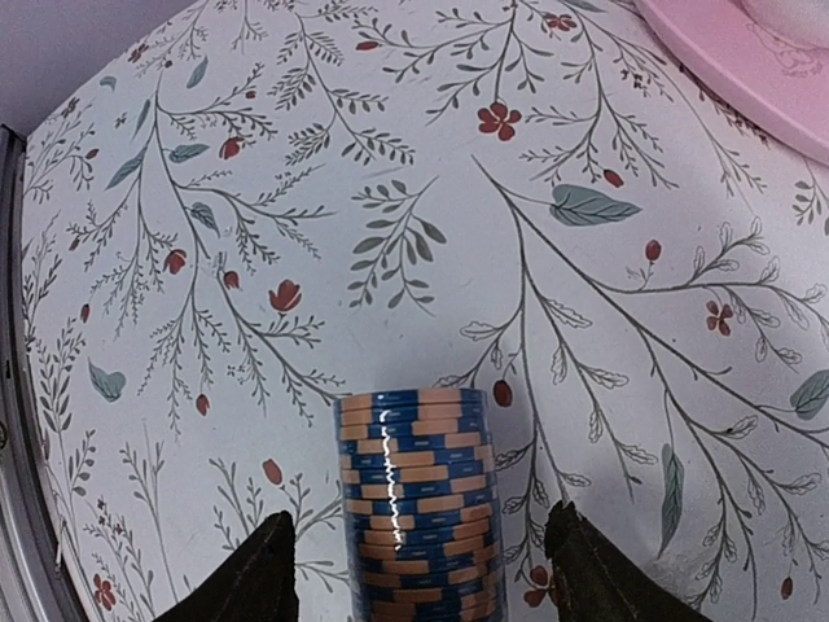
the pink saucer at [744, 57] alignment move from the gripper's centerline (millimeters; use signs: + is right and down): [+161, -135]
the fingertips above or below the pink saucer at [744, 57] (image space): below
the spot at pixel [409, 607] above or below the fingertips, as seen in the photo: below
